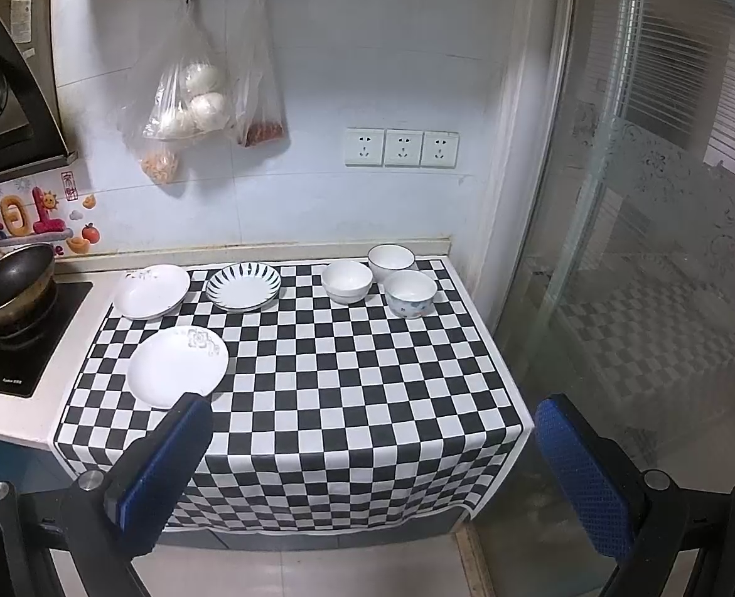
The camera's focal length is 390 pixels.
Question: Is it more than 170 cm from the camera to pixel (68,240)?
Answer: no

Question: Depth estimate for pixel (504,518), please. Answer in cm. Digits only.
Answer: 92.0

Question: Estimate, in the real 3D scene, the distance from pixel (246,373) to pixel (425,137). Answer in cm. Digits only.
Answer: 67.5

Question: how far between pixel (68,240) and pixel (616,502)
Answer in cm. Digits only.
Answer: 128.6

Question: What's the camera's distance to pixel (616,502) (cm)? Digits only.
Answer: 6.7

